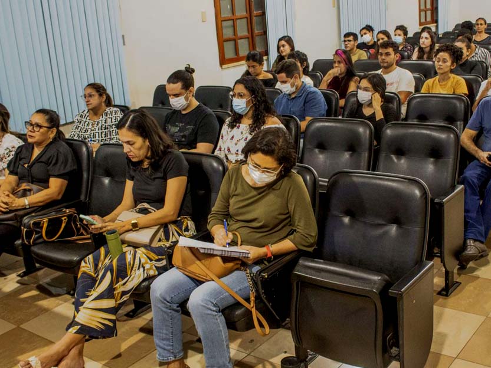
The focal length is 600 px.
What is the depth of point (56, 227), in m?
3.42
